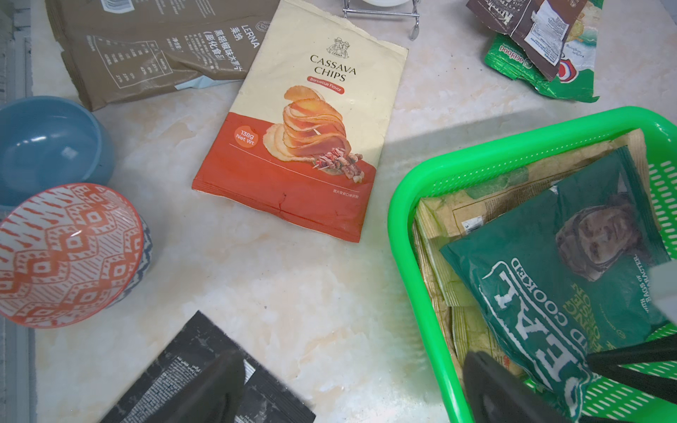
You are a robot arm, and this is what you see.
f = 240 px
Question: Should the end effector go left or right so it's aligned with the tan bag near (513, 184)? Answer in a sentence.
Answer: I'm going with right.

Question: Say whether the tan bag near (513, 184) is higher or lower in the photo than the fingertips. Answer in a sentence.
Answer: The tan bag near (513, 184) is higher in the photo.

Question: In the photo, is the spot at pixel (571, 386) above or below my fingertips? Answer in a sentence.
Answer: In the photo, the spot at pixel (571, 386) is below the fingertips.

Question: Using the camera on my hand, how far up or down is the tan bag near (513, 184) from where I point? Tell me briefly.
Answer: 1.0 centimetres up.

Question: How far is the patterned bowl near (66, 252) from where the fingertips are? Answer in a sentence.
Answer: I estimate 25.9 centimetres.

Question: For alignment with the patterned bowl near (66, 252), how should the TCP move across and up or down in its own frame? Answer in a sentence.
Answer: Move the gripper 23.6 centimetres left and 2.2 centimetres down.

